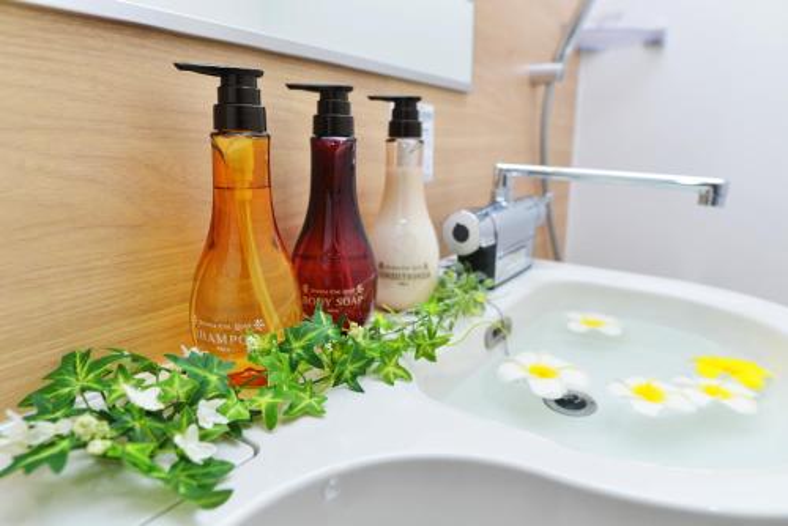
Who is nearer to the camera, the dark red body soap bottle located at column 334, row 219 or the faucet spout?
the dark red body soap bottle
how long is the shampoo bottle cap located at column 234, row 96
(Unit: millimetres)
75 millimetres
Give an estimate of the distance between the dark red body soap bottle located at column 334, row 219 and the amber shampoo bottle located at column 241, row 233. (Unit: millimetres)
101 millimetres
